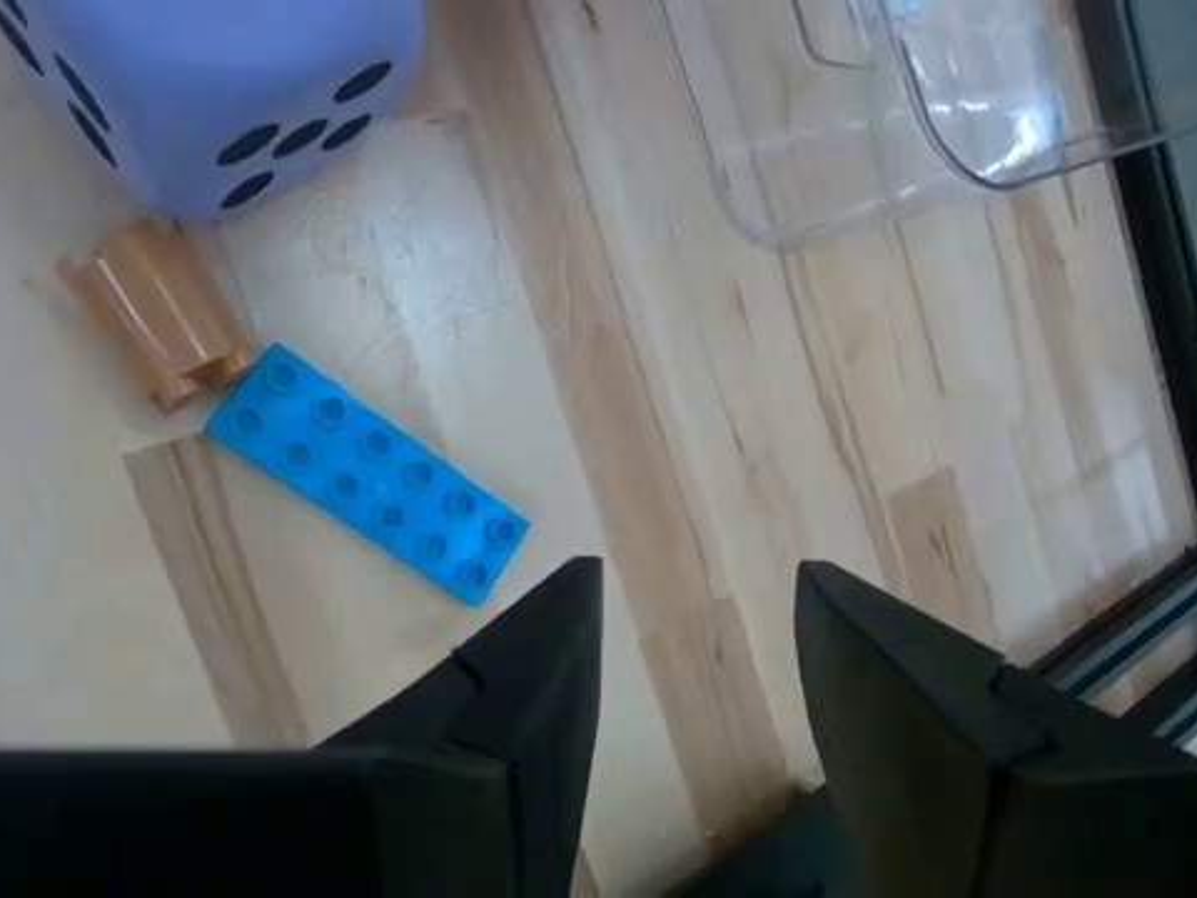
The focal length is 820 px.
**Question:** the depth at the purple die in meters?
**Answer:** 0.169

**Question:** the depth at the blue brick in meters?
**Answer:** 0.233

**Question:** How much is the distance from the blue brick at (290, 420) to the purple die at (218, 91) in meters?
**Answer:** 0.093

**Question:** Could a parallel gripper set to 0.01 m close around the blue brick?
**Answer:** Nope

